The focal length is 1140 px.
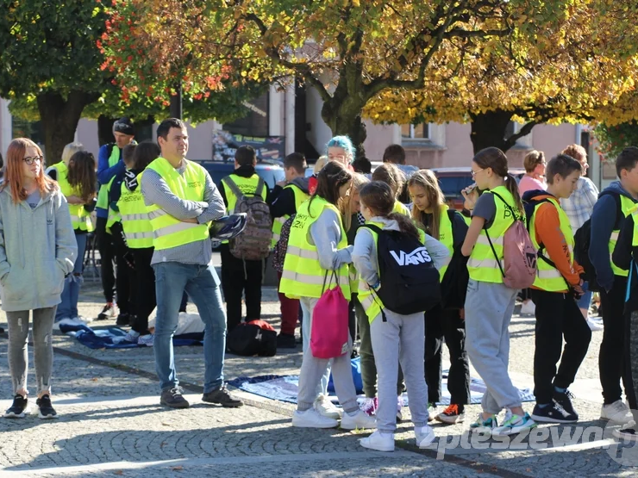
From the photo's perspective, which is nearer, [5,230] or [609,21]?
[5,230]

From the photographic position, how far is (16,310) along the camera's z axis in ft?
23.7

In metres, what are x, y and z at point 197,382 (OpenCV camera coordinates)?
(-0.93, 1.10, 8.74)

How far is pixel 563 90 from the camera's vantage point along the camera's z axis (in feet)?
49.2

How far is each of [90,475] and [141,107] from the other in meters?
19.9

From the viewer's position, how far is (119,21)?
571 inches

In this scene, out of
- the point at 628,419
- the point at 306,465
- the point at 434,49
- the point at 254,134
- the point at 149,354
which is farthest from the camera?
the point at 254,134

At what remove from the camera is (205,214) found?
25.5 feet

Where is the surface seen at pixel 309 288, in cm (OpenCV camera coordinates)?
(-6, 31, 725)

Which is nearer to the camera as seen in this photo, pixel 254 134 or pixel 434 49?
pixel 434 49

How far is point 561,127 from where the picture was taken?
39.3 metres

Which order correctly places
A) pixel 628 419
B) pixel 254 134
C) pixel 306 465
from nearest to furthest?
pixel 306 465 → pixel 628 419 → pixel 254 134

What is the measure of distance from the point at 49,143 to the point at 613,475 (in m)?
16.9

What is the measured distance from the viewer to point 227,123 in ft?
105

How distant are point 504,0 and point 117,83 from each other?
700 cm

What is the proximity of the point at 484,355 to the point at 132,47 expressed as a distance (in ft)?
27.4

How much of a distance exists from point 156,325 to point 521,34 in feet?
19.6

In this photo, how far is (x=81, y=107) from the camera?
854 inches

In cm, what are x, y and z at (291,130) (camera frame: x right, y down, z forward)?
(-87, -347, 3649)

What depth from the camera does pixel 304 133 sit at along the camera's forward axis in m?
38.7

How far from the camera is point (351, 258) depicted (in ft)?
22.7

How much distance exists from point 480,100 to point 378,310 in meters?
10.2
